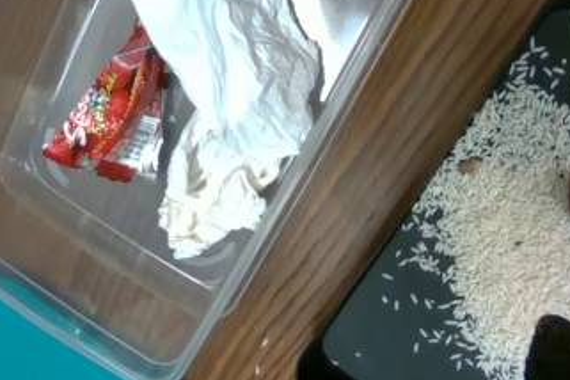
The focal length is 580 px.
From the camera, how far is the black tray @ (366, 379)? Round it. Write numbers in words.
Thirty-five centimetres

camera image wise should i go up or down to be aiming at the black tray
Down

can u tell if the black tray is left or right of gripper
Right

